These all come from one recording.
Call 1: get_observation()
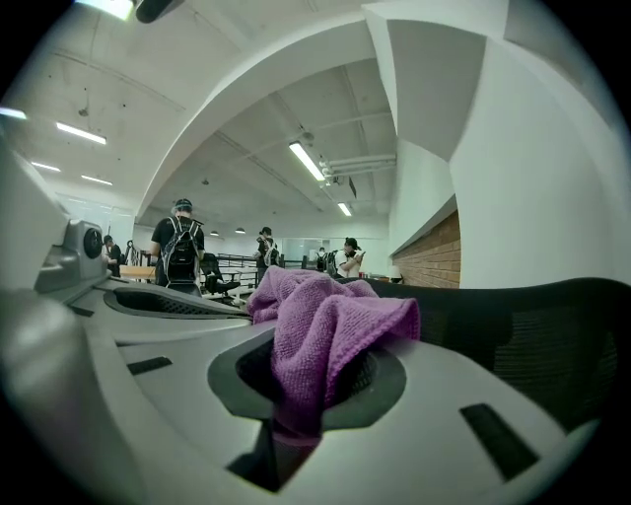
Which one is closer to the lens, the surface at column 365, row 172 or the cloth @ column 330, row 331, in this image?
The cloth @ column 330, row 331.
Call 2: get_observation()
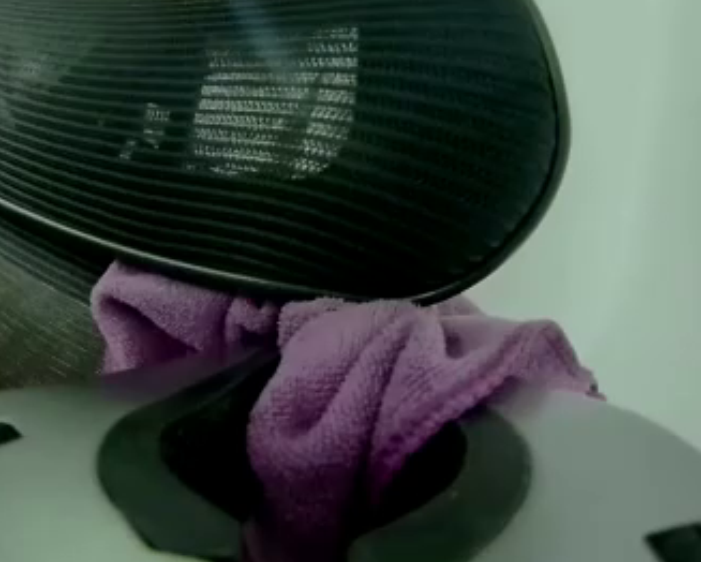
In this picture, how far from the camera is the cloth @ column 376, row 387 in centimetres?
Approx. 8 cm.
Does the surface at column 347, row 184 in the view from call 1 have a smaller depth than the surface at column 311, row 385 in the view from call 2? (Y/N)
N.
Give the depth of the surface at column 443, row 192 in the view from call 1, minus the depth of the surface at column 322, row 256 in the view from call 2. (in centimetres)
46 cm.
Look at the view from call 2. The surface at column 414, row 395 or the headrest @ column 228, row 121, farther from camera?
The headrest @ column 228, row 121.
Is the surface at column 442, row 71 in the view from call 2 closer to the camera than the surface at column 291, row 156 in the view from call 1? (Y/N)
Y.
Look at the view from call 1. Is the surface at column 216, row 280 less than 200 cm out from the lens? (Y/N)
N.
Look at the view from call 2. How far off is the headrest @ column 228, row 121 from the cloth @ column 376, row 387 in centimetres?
Approx. 10 cm.
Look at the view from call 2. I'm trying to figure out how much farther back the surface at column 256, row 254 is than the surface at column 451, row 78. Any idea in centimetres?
Approx. 3 cm.
